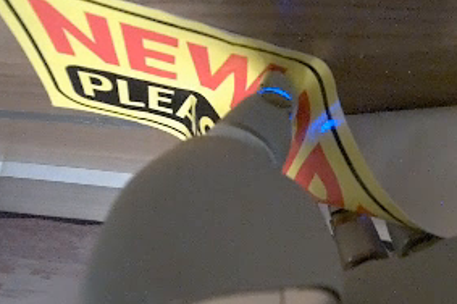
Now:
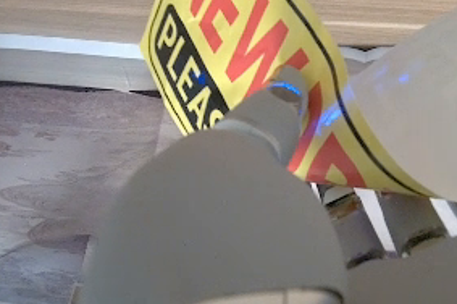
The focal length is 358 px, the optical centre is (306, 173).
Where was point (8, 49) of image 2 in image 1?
[18, 178]
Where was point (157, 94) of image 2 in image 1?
hidden
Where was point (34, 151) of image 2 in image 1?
[27, 291]
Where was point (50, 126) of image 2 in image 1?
[49, 264]
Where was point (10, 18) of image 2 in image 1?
[21, 154]
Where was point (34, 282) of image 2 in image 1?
out of view
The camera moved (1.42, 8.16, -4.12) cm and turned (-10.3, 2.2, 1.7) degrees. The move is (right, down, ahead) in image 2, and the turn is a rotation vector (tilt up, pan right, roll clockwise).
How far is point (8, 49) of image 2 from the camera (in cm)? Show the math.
Same point in image 1: (18, 178)
Lens distortion: small, but non-square pixels can throw off triangulation
Estimated depth ≈ 43.7 cm
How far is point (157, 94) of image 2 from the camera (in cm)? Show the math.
Same point in image 1: hidden, so can't triangulate
Estimated depth ≈ 43.4 cm
